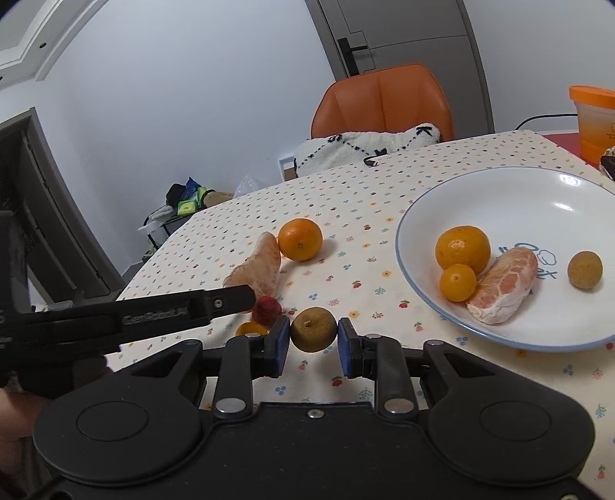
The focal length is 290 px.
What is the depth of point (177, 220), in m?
1.907
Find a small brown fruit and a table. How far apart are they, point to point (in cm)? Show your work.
Small brown fruit: at (313, 335), depth ≈ 12.9 cm
Table: at (346, 215), depth ≈ 34.1 cm
Gap across the image ≈ 9.1 cm
Depth gap = 34.1 - 12.9 = 21.2 cm
Distance = sqrt(gap across the image^2 + depth gap^2) = sqrt(9.1^2 + 21.2^2) = 23.1 cm
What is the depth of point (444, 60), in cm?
124.7
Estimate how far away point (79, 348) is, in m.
0.088
